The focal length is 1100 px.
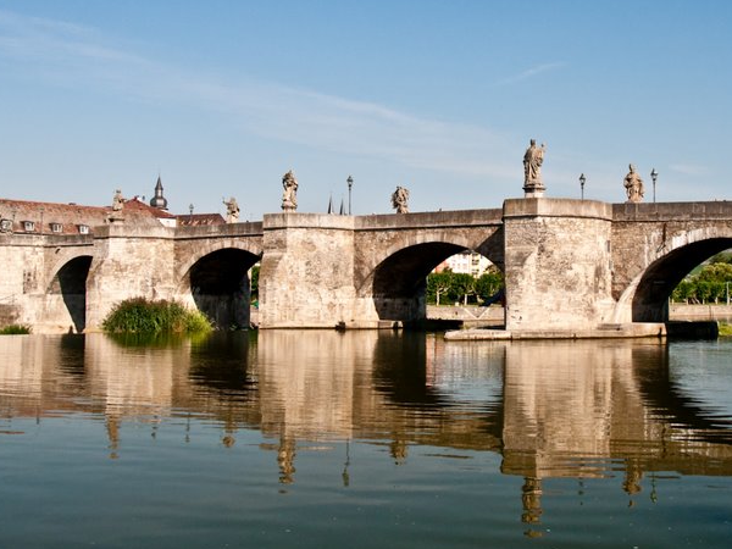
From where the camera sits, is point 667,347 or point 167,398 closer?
point 167,398

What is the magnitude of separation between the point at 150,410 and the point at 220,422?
6.34ft

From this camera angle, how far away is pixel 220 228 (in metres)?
43.9

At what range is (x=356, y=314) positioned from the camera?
3993cm

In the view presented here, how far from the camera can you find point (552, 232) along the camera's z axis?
31581 millimetres

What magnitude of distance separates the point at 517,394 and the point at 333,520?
9.23m

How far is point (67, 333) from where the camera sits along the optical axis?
162 feet

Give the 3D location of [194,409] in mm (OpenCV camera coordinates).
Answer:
(-2499, 1972, 16421)

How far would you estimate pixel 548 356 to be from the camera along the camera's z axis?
2554cm

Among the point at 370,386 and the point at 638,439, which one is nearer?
the point at 638,439

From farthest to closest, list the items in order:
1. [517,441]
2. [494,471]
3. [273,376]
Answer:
[273,376] → [517,441] → [494,471]

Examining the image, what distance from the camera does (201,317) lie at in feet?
149

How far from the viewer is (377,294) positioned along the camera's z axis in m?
40.6

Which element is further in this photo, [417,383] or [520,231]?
[520,231]

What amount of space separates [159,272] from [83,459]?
34.1 metres

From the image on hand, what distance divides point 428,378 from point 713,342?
15.7 meters

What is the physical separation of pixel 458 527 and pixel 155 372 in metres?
15.9

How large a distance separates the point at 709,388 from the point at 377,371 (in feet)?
22.8

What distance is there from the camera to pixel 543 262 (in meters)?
31.5

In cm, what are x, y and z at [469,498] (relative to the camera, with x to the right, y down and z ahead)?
(90, 194, 953)

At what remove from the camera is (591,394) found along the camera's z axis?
1725 cm

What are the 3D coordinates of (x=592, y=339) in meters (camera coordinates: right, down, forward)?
(6.53, 1.89, 31.30)

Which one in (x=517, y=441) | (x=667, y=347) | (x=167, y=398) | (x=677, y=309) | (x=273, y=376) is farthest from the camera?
(x=677, y=309)
